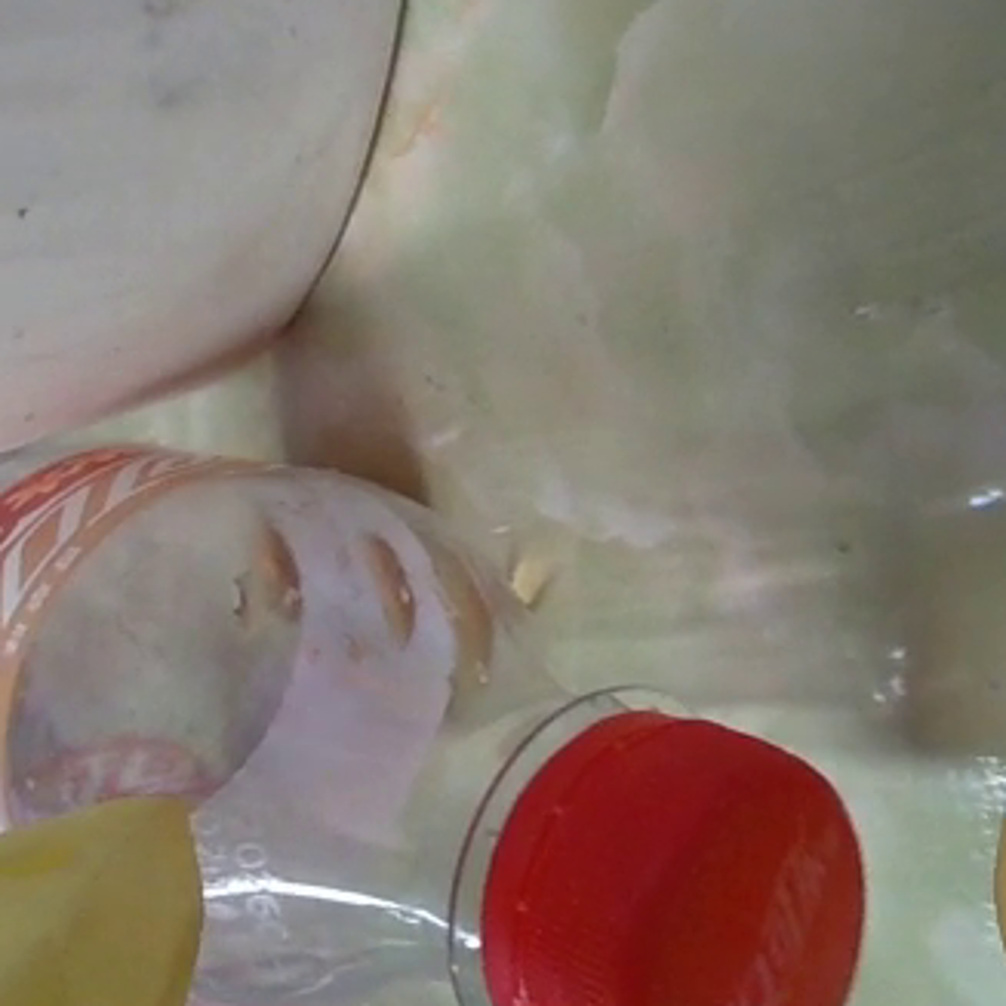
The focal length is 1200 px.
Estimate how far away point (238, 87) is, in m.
0.14
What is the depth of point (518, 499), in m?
0.15
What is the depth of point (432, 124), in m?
0.15
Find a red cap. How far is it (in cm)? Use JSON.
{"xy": [672, 881], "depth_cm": 8.3}
